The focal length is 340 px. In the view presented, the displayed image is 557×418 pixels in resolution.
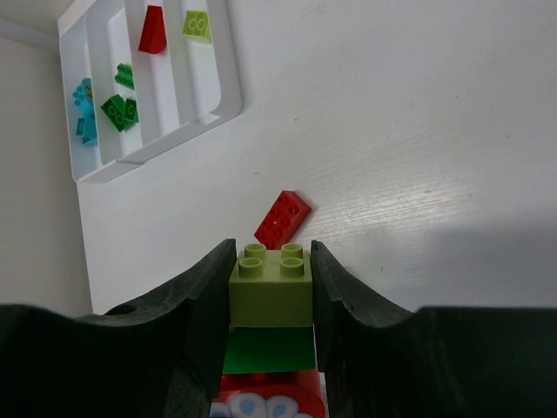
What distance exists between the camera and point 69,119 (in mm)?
574

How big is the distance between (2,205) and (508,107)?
0.756 m

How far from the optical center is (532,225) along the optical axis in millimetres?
252

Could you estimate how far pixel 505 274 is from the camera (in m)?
0.262

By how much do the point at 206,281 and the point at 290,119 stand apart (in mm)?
301

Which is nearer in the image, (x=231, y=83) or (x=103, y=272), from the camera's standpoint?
(x=231, y=83)

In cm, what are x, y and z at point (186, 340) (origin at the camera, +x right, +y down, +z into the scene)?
(-2.2, 3.0, 7.6)

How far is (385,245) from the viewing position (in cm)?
31.5

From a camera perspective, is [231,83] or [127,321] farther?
[231,83]

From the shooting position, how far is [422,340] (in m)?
0.035

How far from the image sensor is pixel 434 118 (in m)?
0.291

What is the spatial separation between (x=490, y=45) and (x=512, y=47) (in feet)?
0.050

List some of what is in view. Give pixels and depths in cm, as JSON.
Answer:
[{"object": "yellow-green brick", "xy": [271, 280], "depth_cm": 12.6}]

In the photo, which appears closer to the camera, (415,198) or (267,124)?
(415,198)

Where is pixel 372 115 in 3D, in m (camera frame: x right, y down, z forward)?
(0.082, -0.086, 0.321)

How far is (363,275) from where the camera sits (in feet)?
1.074

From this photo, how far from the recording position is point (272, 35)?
0.387m

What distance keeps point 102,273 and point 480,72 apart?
24.54 inches
